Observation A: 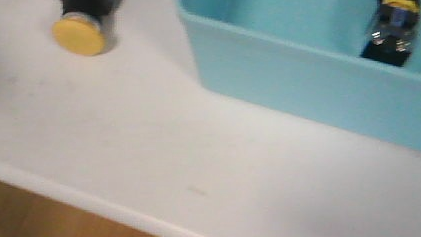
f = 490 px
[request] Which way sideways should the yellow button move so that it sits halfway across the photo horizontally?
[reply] Right
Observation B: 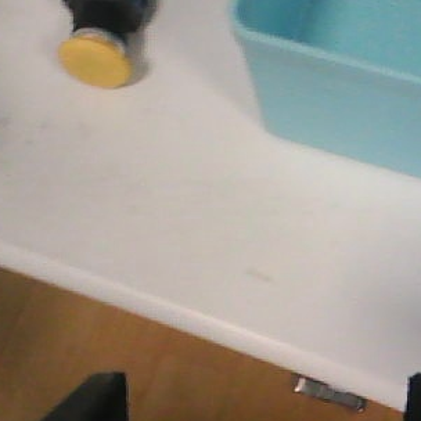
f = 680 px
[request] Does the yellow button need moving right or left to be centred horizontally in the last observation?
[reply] Right
